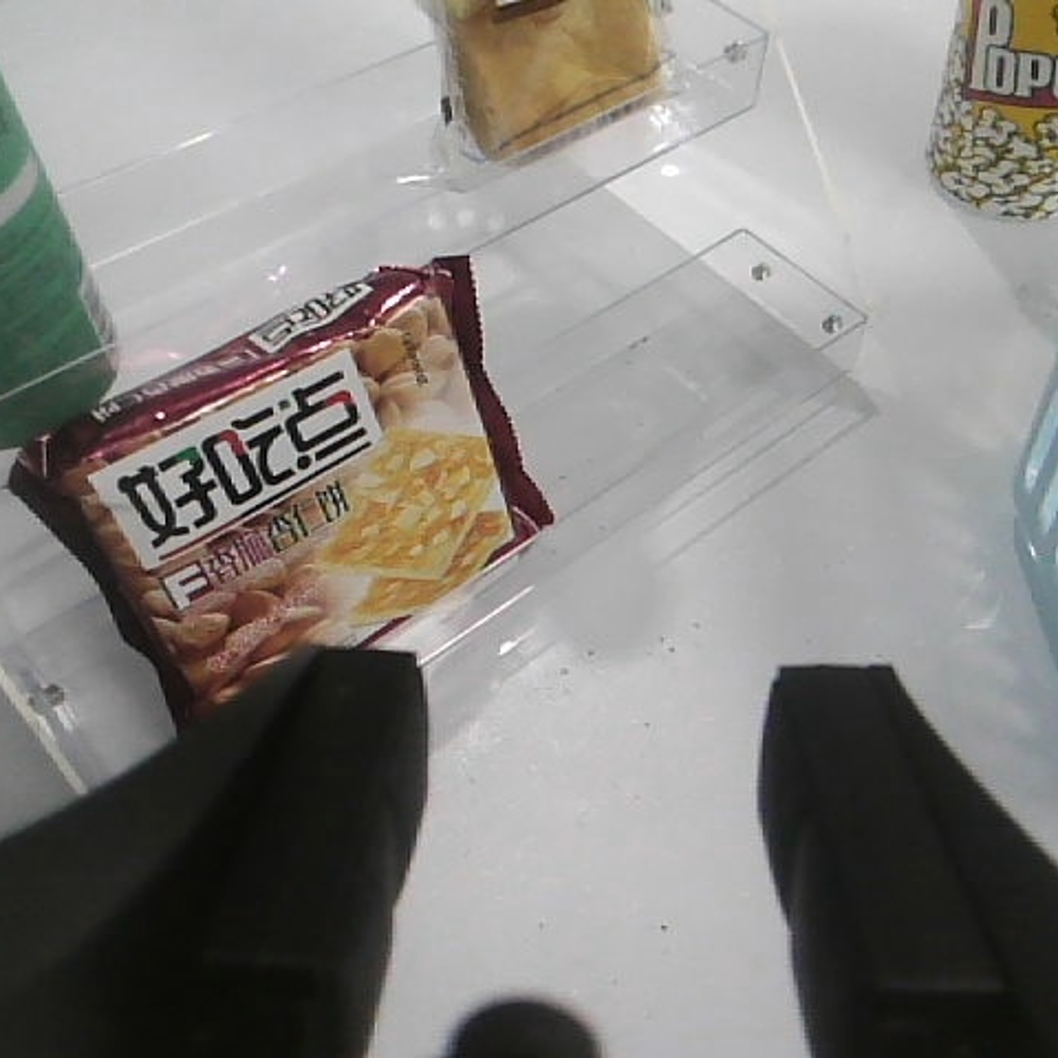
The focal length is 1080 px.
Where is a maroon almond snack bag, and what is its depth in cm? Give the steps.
Position in the image: (307, 483)
Edges: (103, 587), (492, 395)
Apparent size = sqrt((492 - 103)^2 + (587 - 395)^2) = 434 px
Physical size ≈ 13.5 cm
Distance = focal length * physical size / apparent size = 1080 * 13.5 / 434 = 33.6 cm
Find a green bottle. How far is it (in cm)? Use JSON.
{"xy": [3, 314], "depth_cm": 29.2}
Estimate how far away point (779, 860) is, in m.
0.105
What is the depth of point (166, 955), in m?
0.074
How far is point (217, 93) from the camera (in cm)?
62.0
